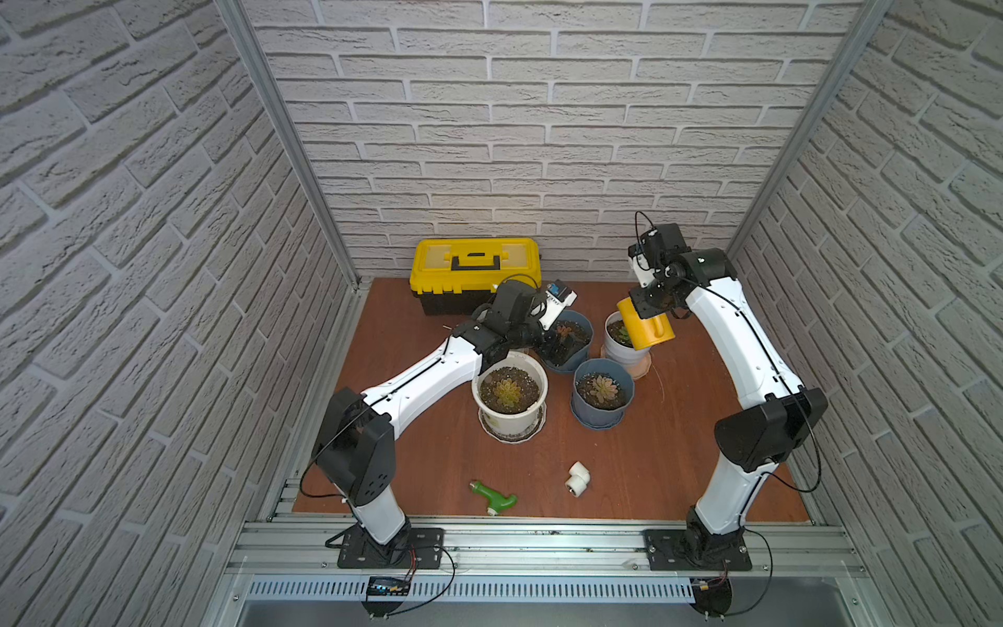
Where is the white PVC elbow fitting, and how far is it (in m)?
(580, 476), 0.820 m
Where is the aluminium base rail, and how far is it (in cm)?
(470, 548), 77.0 cm
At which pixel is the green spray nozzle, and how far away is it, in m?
(498, 503), 0.802 m
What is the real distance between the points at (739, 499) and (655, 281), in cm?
36.4
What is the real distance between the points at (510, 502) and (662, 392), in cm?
47.7
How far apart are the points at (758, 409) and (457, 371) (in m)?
0.391
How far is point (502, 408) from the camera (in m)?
0.849
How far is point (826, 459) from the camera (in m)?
0.822
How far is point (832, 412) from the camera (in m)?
0.803
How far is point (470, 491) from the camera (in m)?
0.814
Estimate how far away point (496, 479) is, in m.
0.841
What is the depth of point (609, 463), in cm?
86.6
